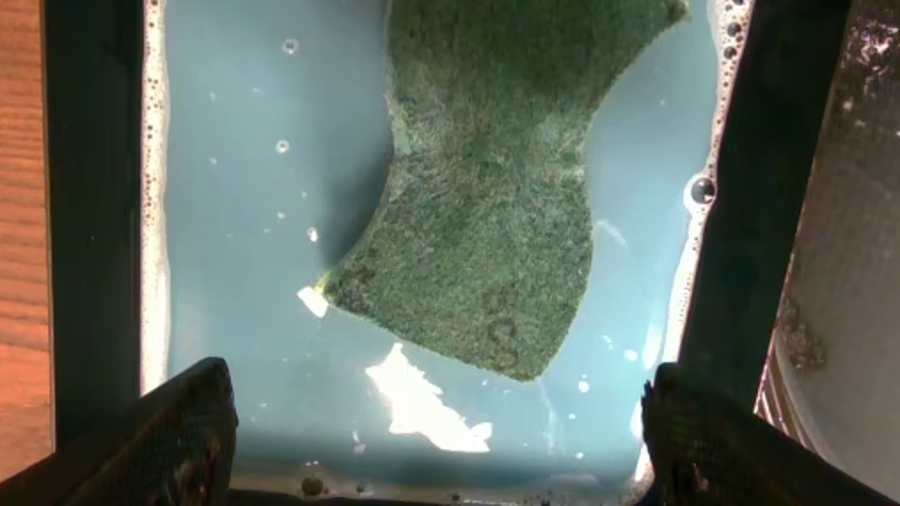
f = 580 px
> Along the gripper's pointing direction, how far is the fingertip plane from the rectangular tray located at (261, 79) (millimetres)? Format: JSON
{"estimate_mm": 94}
> Is the rectangular tray located at (261, 79) on the gripper's right or left side? Format: JSON
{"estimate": "left"}
> Is the rectangular tray located at (261, 79) higher or lower than the gripper's aim point in the wrist camera, and by what distance (millimetres)? Format: JSON Count up as positive.
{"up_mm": 27}
